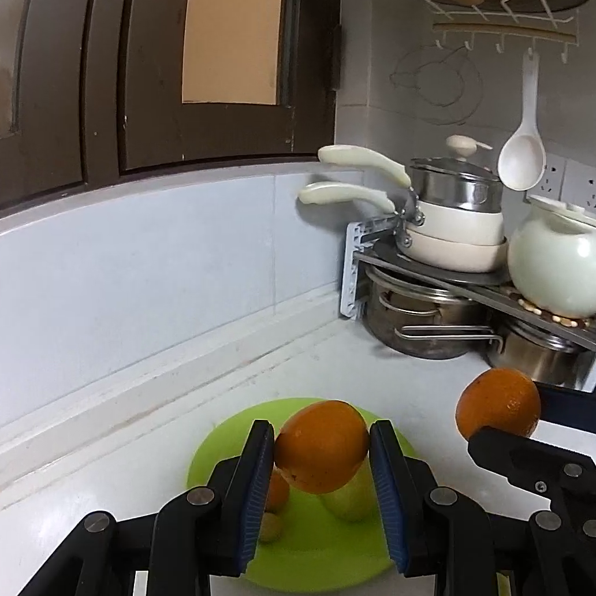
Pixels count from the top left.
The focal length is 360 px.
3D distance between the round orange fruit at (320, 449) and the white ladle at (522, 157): 490 mm
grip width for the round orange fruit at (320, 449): 34 mm
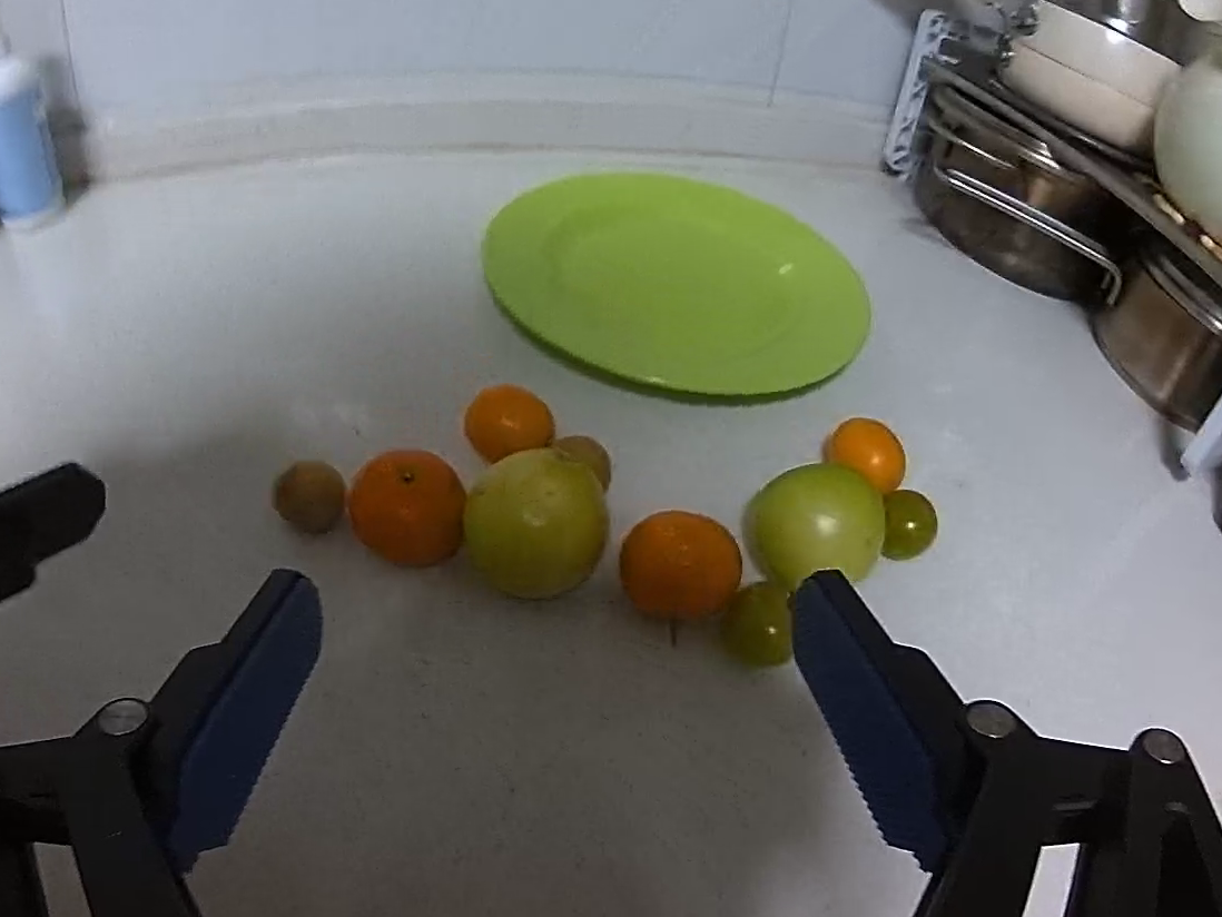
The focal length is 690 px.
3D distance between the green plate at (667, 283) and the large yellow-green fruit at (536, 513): 214 mm
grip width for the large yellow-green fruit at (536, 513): 46 mm
